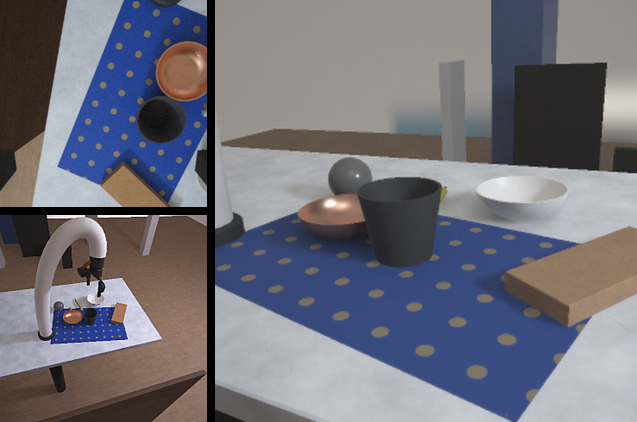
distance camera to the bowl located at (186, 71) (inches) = 15.3
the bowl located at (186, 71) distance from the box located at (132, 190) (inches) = 11.6
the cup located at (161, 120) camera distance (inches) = 16.0
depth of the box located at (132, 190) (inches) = 16.4
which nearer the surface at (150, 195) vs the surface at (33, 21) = surface at (150, 195)
